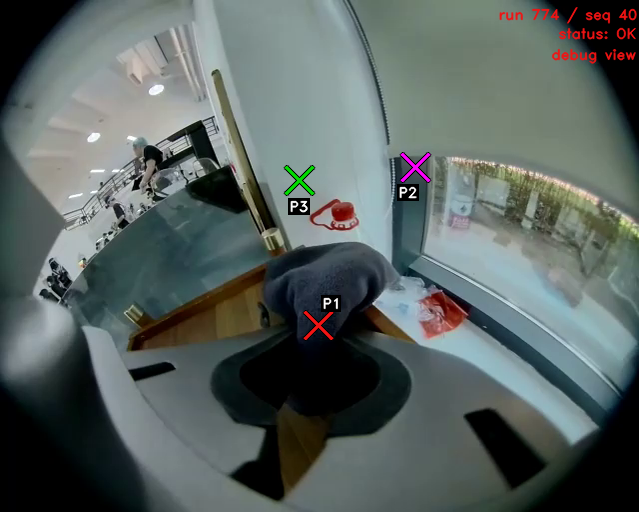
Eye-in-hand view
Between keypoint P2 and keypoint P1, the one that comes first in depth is keypoint P1.
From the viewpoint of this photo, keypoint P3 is 21.0 cm away.
